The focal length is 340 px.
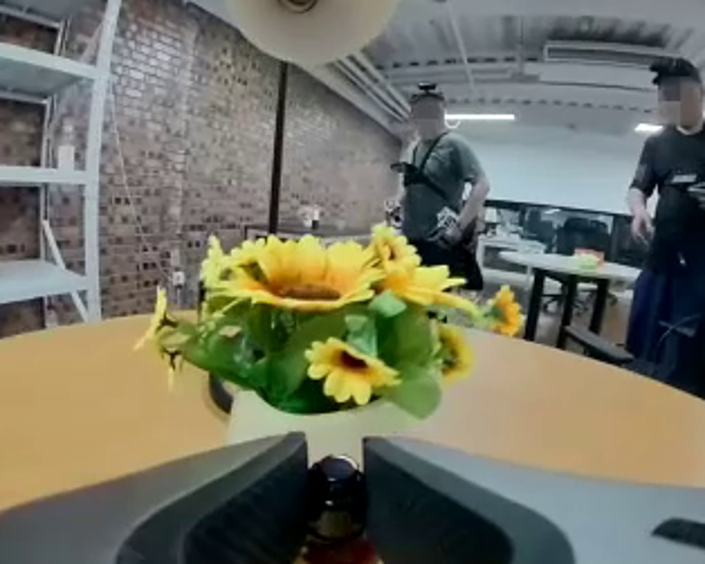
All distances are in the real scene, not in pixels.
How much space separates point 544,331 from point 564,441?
318.8cm

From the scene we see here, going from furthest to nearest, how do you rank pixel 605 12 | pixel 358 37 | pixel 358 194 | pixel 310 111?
pixel 358 194, pixel 310 111, pixel 605 12, pixel 358 37

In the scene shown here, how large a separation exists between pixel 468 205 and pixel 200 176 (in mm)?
1865

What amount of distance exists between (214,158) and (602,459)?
8.907ft

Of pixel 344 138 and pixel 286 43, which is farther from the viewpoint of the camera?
pixel 344 138

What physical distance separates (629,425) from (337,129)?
13.685ft

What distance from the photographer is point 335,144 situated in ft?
12.86

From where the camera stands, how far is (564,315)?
2337mm

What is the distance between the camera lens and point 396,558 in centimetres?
8.6

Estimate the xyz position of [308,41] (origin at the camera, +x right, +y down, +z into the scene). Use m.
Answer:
(-0.039, -0.226, 0.274)

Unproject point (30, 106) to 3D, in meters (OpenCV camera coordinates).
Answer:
(-1.626, -0.878, 1.163)

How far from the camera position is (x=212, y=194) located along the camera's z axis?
7.939 feet

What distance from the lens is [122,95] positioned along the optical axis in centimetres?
161.6

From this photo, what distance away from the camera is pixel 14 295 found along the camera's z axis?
900 millimetres

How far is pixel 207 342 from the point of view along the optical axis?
0.18 m

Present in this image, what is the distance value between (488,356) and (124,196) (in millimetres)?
2159

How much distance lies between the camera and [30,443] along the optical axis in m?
0.19

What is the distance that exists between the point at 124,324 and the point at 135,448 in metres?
0.29

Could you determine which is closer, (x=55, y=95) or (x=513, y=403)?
(x=513, y=403)

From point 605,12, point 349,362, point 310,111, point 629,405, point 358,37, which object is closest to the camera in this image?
point 349,362

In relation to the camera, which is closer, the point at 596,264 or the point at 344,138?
the point at 596,264

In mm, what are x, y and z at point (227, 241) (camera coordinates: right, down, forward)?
(-1018, -328, 2646)

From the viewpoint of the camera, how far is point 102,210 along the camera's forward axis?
167.3 centimetres
